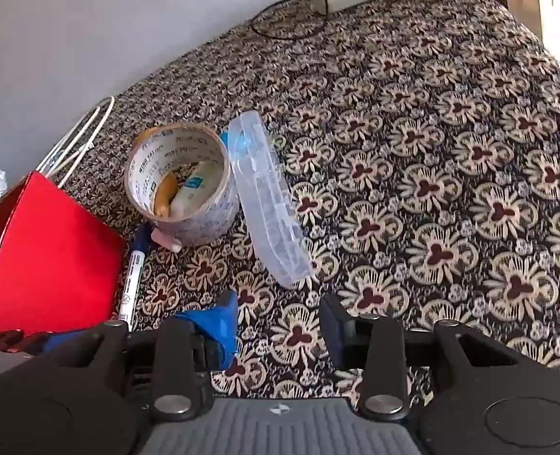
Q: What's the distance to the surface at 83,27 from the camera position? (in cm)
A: approximately 49.5cm
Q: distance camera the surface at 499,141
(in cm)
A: approximately 25.1cm
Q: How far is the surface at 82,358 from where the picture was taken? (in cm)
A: approximately 6.9cm
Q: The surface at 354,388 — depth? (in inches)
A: approximately 8.3in
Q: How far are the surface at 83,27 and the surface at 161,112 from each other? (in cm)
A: approximately 24.2cm
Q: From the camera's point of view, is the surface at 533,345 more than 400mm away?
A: no
